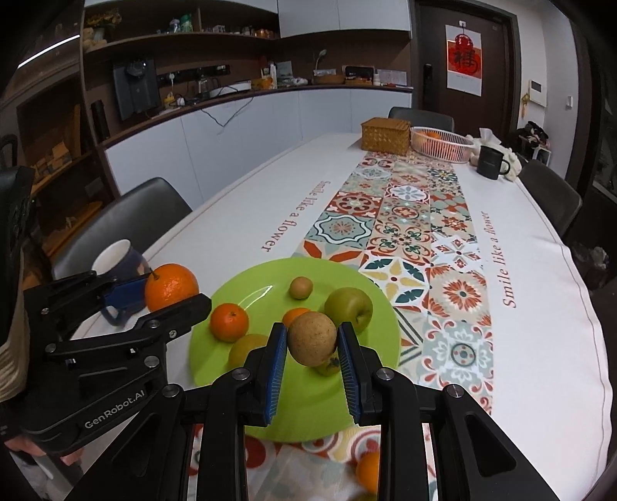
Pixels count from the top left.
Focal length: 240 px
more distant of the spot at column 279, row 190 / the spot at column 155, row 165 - The spot at column 155, row 165.
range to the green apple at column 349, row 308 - 219 mm.
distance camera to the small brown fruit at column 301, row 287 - 273 mm.
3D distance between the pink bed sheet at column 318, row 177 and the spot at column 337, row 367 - No pink bed sheet in this image.
